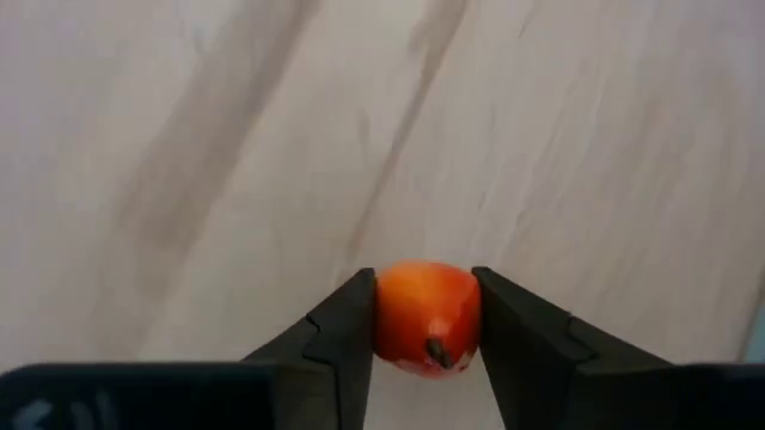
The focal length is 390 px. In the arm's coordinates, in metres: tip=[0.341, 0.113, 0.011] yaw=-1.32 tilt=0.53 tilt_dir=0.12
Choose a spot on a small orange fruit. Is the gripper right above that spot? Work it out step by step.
Small orange fruit: at (428, 317)
Where the gripper would land: (421, 284)
Offset right in the picture ≈ -0.003 m
Offset up in the picture ≈ -0.008 m
Picture right, in the arm's axes = (cos(yaw), sin(yaw)) = (cos(-1.32), sin(-1.32)) = (0.248, -0.969)
Picture up, in the arm's axes = (-sin(yaw), cos(yaw)) = (0.969, 0.248)
Move = offset right × picture right + offset up × picture up = -0.003 × (0.248, -0.969) + (-0.008) × (0.969, 0.248) = (-0.008, 0.001) m
New position = tip + move = (0.341, 0.113) + (-0.008, 0.001) = (0.333, 0.114) m
Length of the move = √((-0.008)² + 0.001²) = 0.008 m
Lined up (within 0.02 m)? 0.008 < 0.02, so yes
